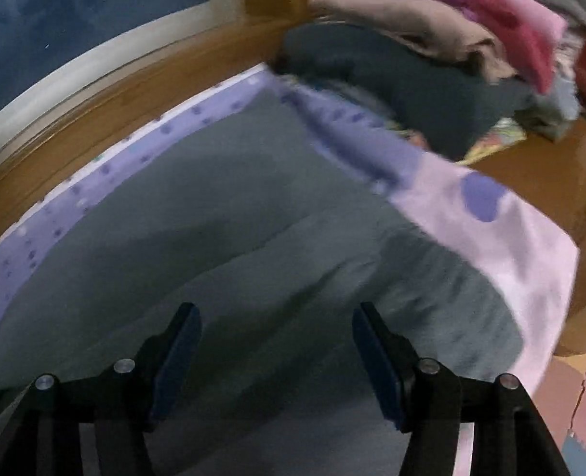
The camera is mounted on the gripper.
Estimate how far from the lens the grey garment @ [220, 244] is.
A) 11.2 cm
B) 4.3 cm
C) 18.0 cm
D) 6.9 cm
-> C
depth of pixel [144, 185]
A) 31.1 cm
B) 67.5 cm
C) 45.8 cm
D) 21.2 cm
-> D
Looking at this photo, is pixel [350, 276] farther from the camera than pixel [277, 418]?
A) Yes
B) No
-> A
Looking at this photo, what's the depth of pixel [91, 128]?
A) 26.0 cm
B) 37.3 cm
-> A
